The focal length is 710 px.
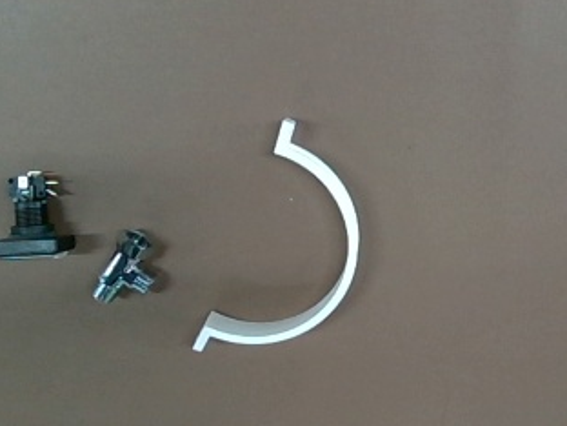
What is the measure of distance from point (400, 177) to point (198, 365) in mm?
226

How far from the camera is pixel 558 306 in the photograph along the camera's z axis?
551mm

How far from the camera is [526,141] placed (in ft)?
1.715

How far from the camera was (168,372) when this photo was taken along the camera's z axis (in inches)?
23.76

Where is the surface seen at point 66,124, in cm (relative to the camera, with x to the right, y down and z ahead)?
(-16.1, -6.7, 56.4)

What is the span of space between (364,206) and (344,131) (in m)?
0.061

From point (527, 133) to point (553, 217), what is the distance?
0.071m

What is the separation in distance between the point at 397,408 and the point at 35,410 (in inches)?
11.74

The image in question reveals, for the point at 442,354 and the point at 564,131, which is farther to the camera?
the point at 442,354

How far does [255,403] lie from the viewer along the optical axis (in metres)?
0.601

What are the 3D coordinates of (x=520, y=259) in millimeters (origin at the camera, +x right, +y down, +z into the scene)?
(190, 38, 545)

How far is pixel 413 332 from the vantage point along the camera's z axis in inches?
22.45

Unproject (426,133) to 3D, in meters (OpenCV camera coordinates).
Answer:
(0.110, -0.061, 0.531)

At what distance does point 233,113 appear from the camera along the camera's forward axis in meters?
0.546

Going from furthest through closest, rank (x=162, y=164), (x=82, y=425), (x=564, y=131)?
1. (x=82, y=425)
2. (x=162, y=164)
3. (x=564, y=131)

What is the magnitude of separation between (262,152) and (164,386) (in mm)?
213

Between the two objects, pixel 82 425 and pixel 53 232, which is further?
pixel 82 425

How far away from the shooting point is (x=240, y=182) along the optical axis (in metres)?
0.558

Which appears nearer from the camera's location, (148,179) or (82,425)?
(148,179)

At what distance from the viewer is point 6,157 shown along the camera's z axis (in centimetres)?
57.6

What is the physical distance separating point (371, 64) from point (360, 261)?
0.154 m

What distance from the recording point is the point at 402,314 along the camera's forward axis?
1.863 feet

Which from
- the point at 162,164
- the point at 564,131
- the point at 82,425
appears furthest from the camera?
the point at 82,425
